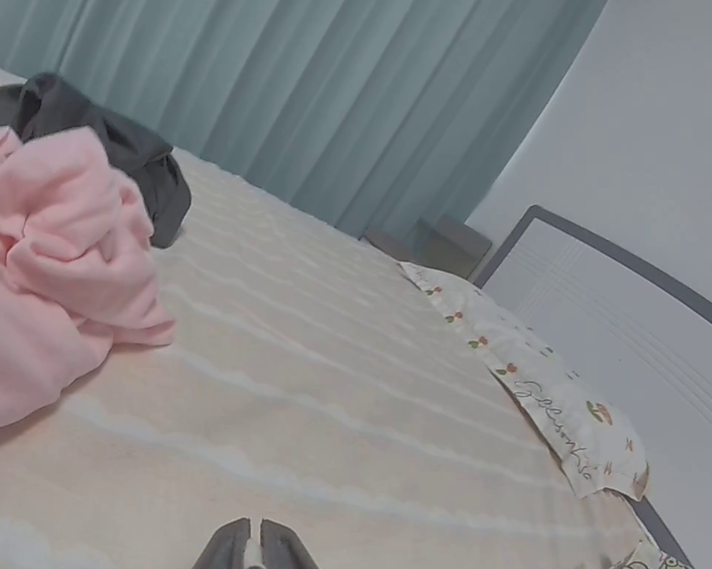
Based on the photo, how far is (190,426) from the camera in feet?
0.60

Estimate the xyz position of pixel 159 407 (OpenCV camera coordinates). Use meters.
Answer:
(-0.103, 0.066, 0.178)

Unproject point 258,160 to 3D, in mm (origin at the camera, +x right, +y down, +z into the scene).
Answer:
(-327, -442, 1298)

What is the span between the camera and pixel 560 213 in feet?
4.25

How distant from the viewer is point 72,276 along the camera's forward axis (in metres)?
0.14

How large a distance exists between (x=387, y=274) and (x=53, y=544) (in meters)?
0.91

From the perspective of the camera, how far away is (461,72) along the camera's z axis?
140.8 cm

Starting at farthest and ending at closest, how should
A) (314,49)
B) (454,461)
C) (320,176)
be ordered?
(320,176) > (314,49) > (454,461)

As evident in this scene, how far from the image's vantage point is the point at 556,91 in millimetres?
1535

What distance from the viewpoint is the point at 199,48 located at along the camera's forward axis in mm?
1061

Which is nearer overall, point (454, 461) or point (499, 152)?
point (454, 461)

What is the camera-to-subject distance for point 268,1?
1.08 m

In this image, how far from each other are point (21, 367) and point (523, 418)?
27.42 inches

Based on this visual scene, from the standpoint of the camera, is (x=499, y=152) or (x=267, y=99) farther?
(x=499, y=152)

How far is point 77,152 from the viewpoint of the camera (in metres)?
0.14

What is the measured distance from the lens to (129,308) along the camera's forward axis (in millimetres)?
182

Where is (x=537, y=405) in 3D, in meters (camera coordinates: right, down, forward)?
(0.320, 0.198, 0.637)

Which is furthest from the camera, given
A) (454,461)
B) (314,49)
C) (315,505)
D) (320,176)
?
(320,176)

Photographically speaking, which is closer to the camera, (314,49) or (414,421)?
(414,421)

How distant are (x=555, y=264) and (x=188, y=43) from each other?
1336mm

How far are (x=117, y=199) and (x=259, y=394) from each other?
0.516 feet

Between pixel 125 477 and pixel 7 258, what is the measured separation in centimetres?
10.7

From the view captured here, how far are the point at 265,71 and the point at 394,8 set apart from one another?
50.4cm
